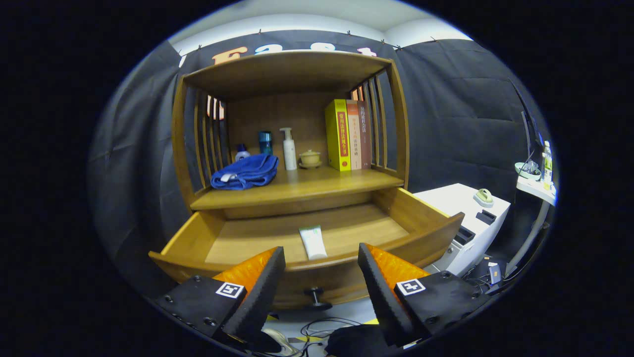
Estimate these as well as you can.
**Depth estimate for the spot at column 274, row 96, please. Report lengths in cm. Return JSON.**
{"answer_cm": 58.5}

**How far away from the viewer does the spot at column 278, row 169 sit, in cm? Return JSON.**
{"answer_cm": 67.2}

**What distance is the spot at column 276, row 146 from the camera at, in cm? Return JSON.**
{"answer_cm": 65.0}

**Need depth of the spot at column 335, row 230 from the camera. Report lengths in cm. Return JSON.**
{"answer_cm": 40.8}

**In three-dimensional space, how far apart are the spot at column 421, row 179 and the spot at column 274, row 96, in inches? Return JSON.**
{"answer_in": 50.3}

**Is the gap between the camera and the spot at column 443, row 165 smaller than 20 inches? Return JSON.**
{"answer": false}

